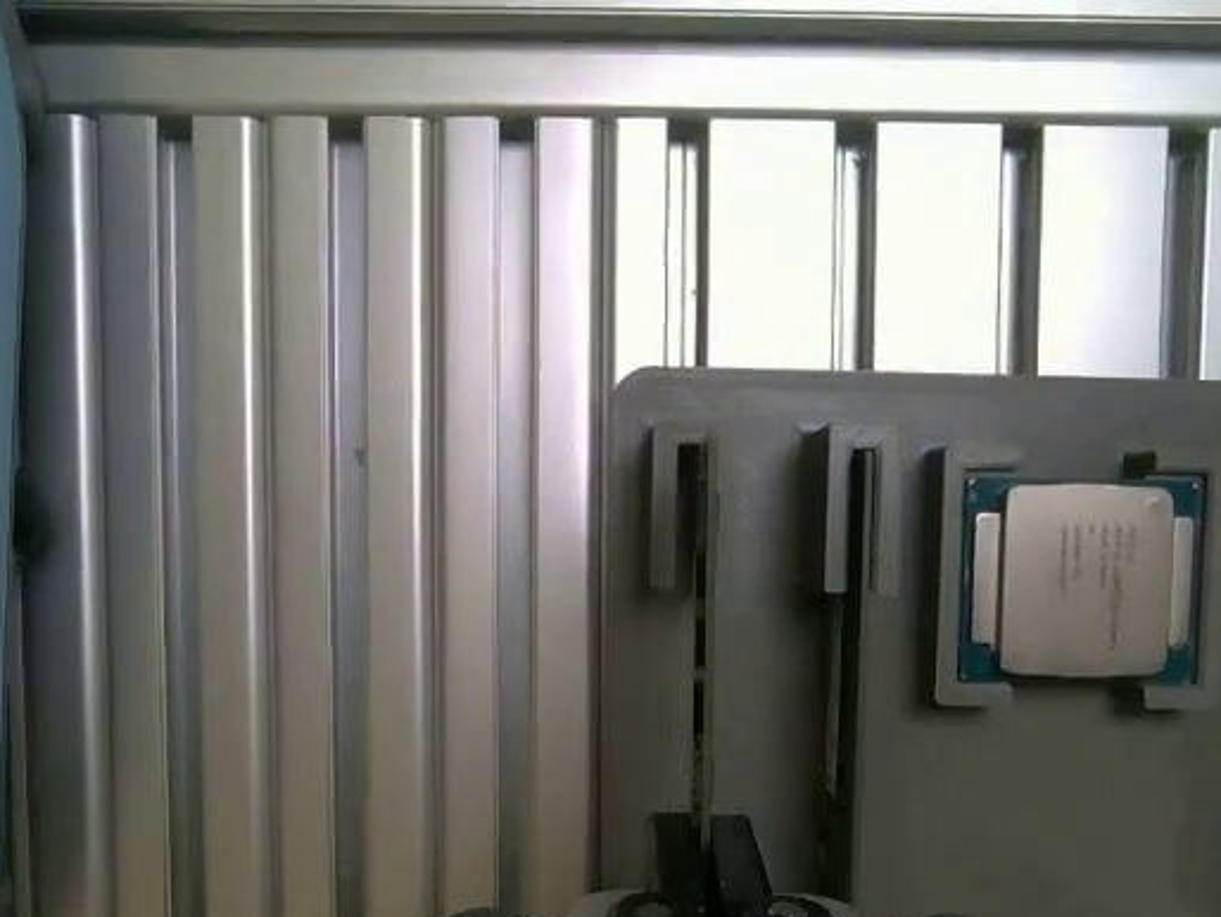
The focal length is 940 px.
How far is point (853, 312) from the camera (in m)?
0.22
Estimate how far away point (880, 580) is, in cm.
19.3
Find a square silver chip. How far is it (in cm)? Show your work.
Location: (1086, 568)
Endpoints: (1086, 483), (1086, 678)
Size in pixels = 678 - 483 = 195 px
True size: about 4.2 cm
Depth = focal length * true size / size in pixels = 940 * 4.2 / 195 = 20.2 cm
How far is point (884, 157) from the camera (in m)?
0.22
